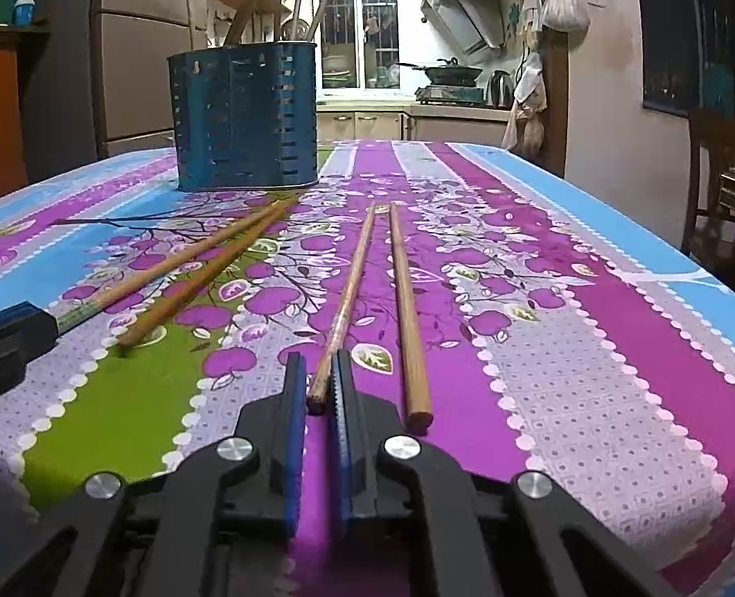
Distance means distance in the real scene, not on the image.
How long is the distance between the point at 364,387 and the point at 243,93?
12.57 inches

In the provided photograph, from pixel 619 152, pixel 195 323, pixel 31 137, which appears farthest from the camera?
pixel 619 152

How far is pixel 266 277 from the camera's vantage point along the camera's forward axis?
0.683 feet

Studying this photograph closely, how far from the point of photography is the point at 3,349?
0.109 m

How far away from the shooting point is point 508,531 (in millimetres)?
69

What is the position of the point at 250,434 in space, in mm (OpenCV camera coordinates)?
(-25, 31, 89)

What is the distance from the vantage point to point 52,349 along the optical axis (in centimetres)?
13.9

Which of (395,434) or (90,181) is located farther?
(90,181)

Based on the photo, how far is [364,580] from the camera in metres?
0.080

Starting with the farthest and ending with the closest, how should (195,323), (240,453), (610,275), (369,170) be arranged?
(369,170), (610,275), (195,323), (240,453)

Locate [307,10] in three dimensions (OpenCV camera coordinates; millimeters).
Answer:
(-465, -2510, 3070)

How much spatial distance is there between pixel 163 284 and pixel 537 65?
5.408ft

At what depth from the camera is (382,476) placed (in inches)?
3.10

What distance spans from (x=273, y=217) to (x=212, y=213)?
0.055 meters

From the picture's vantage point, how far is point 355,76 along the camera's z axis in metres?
3.391

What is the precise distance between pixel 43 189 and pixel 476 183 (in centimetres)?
57.9

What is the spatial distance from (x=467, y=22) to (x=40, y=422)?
2.725m

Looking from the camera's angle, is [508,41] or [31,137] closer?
[31,137]

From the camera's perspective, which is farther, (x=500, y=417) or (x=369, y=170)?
(x=369, y=170)

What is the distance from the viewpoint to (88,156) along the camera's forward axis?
884mm

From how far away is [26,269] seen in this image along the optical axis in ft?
0.687

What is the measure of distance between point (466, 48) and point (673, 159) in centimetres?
162.1

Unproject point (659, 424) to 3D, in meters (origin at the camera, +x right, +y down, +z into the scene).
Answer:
(0.097, 0.043, 0.111)
